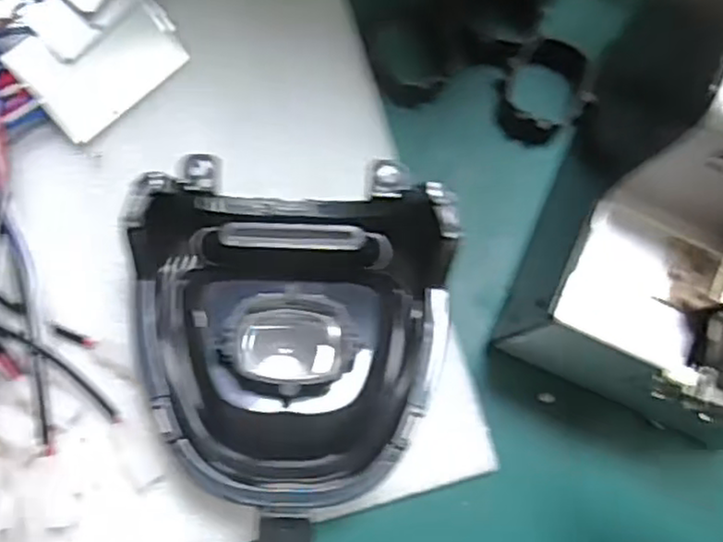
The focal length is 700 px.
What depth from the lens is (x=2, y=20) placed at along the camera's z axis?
29.9cm

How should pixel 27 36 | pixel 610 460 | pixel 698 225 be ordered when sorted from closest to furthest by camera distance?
pixel 698 225, pixel 27 36, pixel 610 460

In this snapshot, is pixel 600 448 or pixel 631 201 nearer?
pixel 631 201

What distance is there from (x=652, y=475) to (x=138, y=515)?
0.237 m

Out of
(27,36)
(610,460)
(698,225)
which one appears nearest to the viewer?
(698,225)

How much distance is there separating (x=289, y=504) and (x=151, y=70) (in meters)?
0.216

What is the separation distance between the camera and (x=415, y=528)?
0.317 m

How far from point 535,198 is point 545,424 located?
0.112 metres

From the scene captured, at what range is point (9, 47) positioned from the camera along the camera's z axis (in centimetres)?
30.2

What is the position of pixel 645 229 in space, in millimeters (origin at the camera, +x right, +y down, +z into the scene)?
(106, -15, 278)

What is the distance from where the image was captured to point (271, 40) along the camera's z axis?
35.9 centimetres

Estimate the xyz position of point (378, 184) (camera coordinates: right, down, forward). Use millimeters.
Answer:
(6, -36, 298)

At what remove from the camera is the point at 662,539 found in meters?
0.334

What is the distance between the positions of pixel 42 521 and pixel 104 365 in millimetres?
72

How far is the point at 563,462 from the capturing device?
0.339 meters

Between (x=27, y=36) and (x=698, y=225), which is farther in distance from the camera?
(x=27, y=36)

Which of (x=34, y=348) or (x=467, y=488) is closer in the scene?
(x=34, y=348)

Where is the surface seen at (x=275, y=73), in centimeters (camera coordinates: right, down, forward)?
(-4.4, -9.9, 35.8)

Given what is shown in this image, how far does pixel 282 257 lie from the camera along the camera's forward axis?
311mm

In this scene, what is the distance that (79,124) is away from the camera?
0.321m

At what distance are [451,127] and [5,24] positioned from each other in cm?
21.7

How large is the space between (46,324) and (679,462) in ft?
0.965

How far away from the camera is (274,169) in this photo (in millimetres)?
350
